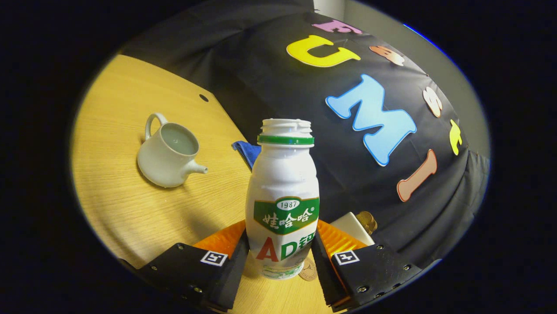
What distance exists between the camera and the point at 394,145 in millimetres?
408

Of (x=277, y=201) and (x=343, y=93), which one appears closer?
(x=277, y=201)

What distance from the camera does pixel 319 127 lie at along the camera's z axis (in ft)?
1.576

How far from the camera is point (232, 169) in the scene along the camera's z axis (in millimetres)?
343

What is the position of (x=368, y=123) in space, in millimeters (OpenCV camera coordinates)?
(335, -144, 428)

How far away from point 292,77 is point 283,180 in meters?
0.571

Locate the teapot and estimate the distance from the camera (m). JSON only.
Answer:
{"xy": [168, 155], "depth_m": 0.120}

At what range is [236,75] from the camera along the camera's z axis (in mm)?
539

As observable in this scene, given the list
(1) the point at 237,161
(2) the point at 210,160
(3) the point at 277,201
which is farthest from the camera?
(1) the point at 237,161

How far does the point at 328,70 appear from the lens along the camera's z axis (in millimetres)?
453

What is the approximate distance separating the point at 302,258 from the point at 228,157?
33.5cm

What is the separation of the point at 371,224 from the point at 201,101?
799 millimetres

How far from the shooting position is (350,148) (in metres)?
0.455

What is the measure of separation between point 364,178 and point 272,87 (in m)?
0.553

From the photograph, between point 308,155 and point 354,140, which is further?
point 354,140

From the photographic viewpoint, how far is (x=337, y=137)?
465mm

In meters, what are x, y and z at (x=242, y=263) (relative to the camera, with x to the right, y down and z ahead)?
(-0.029, 0.095, 0.077)

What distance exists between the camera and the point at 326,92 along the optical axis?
46.3cm
